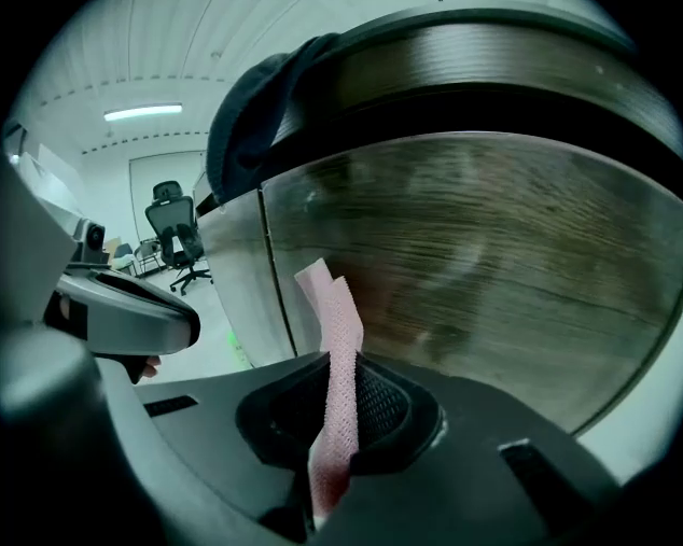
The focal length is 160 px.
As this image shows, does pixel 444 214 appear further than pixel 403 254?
No

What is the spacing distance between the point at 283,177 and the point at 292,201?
2.4 centimetres

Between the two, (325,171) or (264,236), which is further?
(264,236)

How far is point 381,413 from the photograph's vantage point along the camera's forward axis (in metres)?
0.064

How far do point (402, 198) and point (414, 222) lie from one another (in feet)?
0.047

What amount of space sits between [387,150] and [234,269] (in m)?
0.297

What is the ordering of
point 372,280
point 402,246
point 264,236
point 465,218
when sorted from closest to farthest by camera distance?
1. point 465,218
2. point 402,246
3. point 372,280
4. point 264,236

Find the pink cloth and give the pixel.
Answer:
(333, 315)

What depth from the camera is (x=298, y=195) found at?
0.123 m

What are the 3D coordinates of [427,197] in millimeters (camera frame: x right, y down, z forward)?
(43, -38, 73)

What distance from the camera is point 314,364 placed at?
80 millimetres

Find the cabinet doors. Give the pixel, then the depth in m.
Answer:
(483, 266), 0.067 m

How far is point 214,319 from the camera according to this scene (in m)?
1.022

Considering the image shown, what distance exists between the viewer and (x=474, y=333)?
78 mm

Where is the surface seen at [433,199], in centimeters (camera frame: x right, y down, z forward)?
(4.6, -3.7, 7.1)

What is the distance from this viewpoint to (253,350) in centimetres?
41.1

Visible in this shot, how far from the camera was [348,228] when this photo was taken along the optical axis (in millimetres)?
107

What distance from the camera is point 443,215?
0.235 feet

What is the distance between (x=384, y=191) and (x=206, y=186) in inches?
13.77
